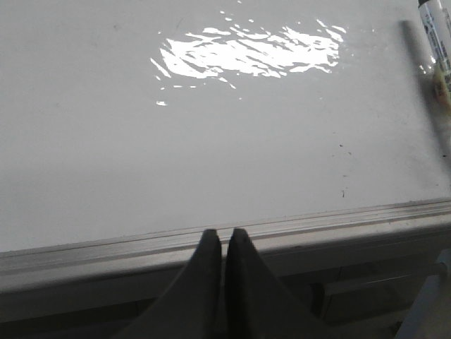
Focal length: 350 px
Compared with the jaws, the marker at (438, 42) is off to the right.
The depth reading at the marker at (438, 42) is 23.9 centimetres.
